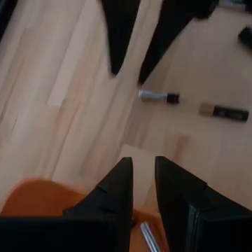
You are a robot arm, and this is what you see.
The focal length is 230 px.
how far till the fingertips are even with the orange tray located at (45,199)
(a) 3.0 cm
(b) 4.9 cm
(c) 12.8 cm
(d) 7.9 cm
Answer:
(d)
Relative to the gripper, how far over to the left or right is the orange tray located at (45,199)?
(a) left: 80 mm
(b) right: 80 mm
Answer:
(a)
